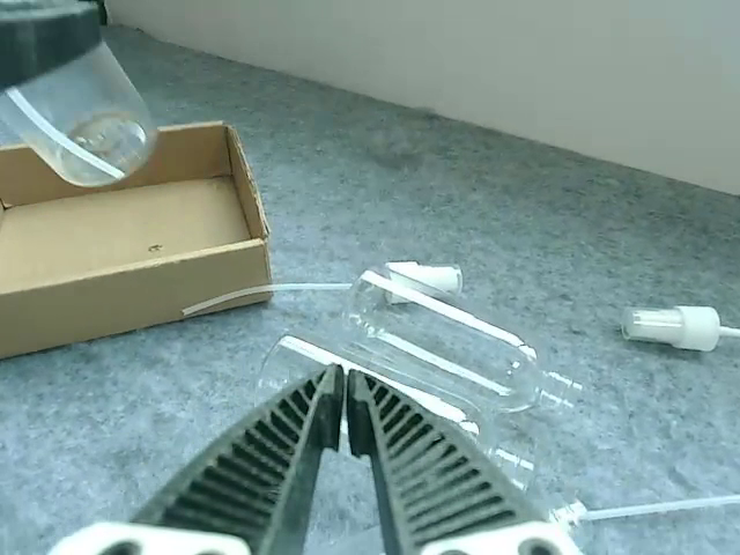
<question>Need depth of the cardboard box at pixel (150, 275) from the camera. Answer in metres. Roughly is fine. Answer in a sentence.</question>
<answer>From the lens, the cardboard box at pixel (150, 275) is about 0.24 metres away.</answer>
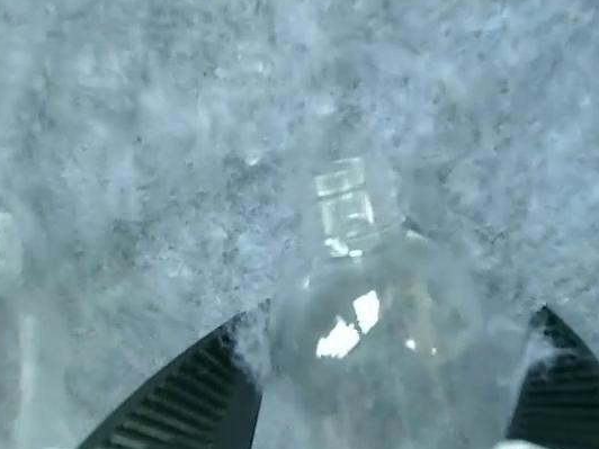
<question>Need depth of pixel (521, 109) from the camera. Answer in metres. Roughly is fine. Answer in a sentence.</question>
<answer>From the lens, pixel (521, 109) is about 0.11 metres away.</answer>
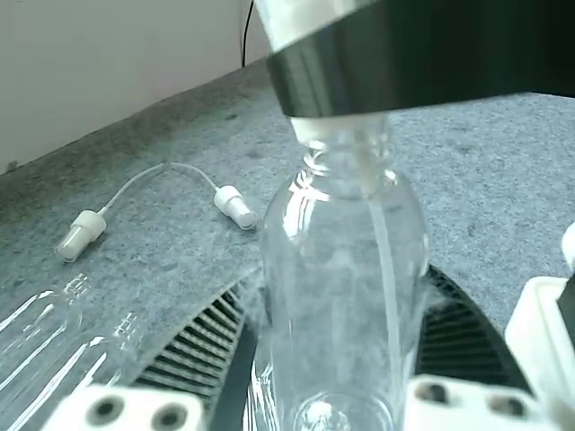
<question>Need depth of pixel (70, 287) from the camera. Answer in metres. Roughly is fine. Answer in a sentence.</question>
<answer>From the lens, pixel (70, 287) is about 0.29 metres away.</answer>
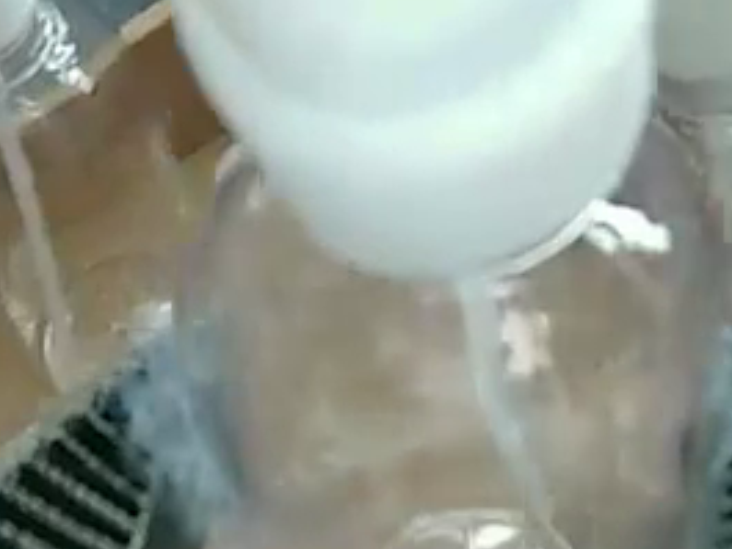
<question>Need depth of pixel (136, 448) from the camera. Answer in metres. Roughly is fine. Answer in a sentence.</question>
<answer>From the lens, pixel (136, 448) is about 0.11 metres away.</answer>
